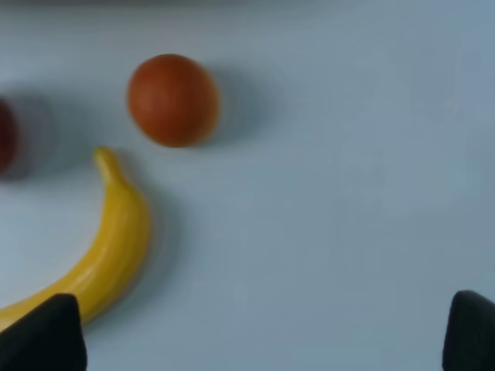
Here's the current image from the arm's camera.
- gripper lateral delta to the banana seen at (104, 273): left 10.0 centimetres
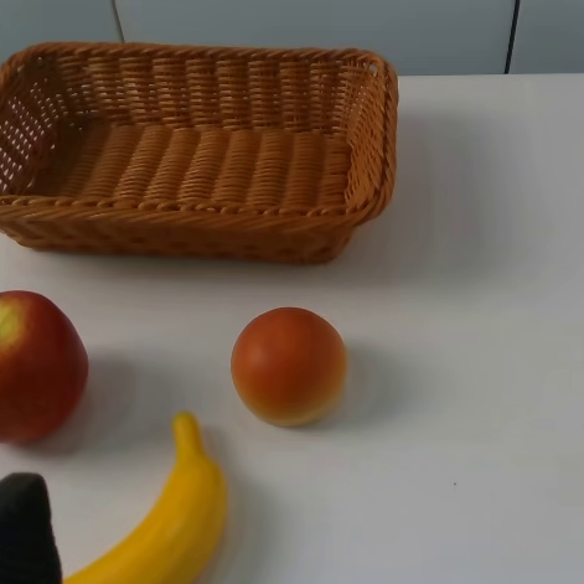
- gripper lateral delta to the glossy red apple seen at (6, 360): left 15.3 centimetres
